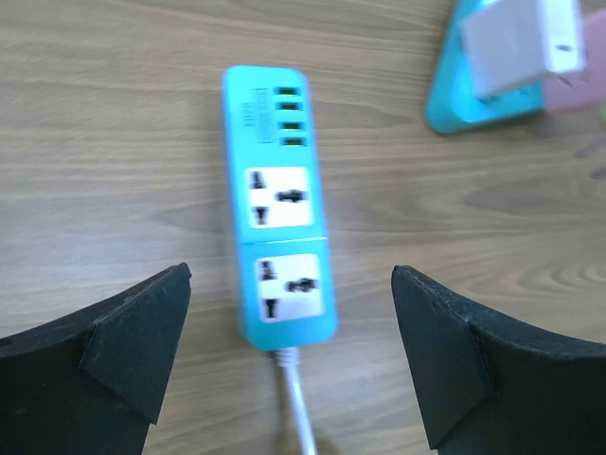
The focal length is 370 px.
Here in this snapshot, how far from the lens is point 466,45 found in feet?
0.824

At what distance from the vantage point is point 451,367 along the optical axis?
0.095 meters

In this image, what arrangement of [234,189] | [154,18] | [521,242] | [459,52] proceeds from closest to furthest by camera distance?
[234,189] < [154,18] < [459,52] < [521,242]

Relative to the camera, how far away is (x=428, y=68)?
0.291 metres

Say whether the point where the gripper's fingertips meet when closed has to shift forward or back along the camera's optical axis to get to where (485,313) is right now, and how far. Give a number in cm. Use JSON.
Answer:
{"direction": "back", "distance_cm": 5.6}

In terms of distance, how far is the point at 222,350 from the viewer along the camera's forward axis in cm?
21.0

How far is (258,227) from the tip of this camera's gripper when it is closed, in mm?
54

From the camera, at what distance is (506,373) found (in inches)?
2.71

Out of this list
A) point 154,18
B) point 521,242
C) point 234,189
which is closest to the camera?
point 234,189

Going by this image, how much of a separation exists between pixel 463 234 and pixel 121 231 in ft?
0.755

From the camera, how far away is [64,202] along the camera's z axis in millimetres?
198

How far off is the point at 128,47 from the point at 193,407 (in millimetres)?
213

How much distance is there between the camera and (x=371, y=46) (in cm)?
27.8

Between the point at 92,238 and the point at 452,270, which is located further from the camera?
the point at 452,270

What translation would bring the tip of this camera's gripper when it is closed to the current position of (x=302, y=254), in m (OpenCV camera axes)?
(0.004, -0.005, 0.052)

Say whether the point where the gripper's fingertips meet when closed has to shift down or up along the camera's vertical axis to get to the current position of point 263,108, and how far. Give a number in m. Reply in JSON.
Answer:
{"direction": "up", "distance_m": 0.086}

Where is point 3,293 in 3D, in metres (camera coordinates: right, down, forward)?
(-0.151, 0.030, 0.183)

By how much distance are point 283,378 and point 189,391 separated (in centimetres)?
5.3

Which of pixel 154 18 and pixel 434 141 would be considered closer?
pixel 154 18

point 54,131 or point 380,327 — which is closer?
point 54,131

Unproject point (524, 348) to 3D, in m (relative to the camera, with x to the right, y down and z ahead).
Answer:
(0.040, 0.021, 0.067)

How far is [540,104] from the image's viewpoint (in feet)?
0.919

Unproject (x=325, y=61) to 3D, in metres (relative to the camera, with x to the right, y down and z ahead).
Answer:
(0.014, -0.122, 0.263)

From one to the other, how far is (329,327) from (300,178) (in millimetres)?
83

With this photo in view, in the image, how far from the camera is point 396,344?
24.3 centimetres

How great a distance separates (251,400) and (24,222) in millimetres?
154

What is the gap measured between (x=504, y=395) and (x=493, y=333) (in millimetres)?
14
